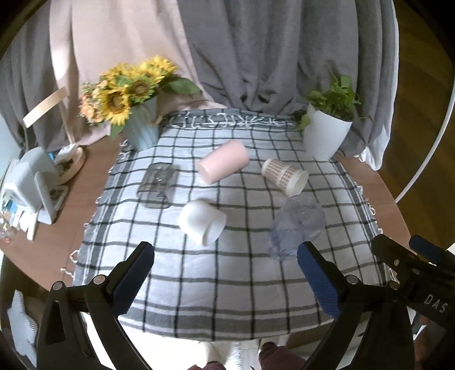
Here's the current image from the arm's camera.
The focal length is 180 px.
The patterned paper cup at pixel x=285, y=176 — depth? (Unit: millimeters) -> 355 millimeters
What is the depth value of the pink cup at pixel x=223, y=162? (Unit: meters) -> 0.382 meters
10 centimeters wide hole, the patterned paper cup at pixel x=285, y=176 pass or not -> Yes
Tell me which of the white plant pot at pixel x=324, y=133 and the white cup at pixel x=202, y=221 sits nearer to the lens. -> The white cup
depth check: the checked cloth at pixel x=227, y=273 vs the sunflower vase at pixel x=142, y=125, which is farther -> The sunflower vase
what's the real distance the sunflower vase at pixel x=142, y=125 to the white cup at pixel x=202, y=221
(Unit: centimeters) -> 34.1 centimeters
